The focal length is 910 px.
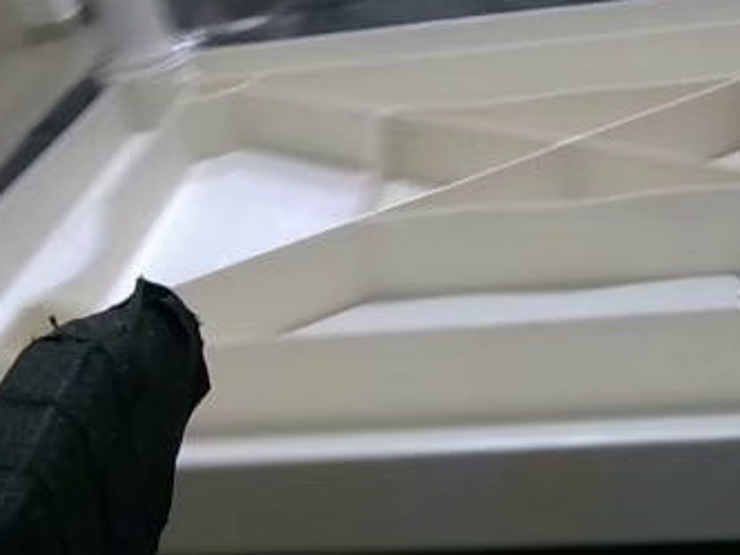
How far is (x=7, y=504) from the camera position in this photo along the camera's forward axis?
0.219ft

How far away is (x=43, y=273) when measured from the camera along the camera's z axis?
0.33m

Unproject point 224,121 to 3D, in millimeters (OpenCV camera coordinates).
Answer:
(-72, -77, 448)

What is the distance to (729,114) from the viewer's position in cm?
35.5

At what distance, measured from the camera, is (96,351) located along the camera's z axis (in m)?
0.09

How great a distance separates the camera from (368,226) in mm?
303

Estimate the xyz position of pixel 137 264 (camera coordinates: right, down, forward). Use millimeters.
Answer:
(-88, -5, 349)

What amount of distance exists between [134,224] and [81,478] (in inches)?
12.03

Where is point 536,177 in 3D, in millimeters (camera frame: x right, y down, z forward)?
(61, -37, 330)

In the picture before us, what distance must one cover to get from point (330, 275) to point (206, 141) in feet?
0.56

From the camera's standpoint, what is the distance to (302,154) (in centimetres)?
42.2

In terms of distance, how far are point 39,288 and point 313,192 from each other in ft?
0.39

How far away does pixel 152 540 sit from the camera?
0.301 feet

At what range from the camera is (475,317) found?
29.0cm

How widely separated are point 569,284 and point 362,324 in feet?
0.23

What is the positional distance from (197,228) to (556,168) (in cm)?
14.5

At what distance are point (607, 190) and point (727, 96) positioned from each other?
78mm

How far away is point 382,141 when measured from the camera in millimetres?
381
